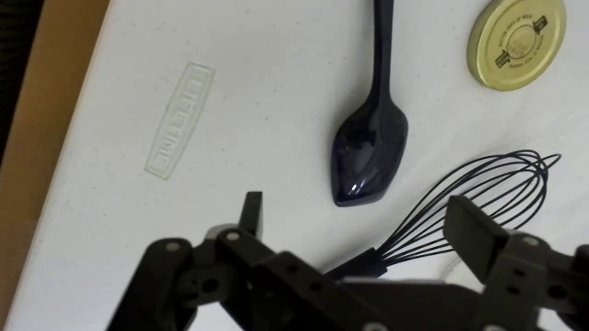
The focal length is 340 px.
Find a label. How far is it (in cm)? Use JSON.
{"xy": [180, 122], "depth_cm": 20.5}
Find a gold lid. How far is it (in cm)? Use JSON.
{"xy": [517, 44], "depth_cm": 22.6}
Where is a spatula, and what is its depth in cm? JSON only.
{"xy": [370, 151], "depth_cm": 22.5}
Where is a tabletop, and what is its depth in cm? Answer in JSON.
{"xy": [276, 92], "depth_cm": 21.1}
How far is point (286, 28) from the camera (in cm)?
19.8
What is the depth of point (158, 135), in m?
0.205
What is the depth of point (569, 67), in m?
0.258
